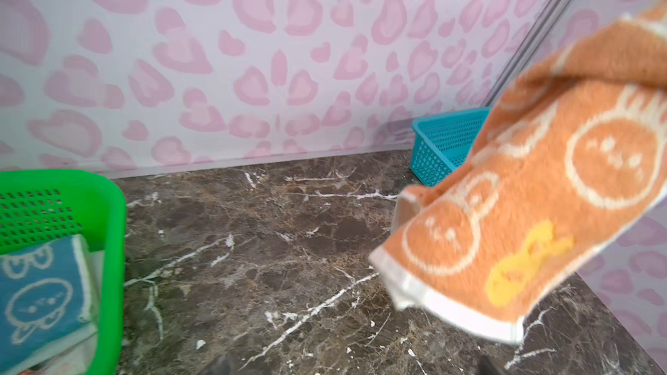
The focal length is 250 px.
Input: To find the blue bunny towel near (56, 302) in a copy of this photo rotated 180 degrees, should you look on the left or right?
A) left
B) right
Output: B
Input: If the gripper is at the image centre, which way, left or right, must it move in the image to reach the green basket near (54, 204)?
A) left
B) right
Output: A
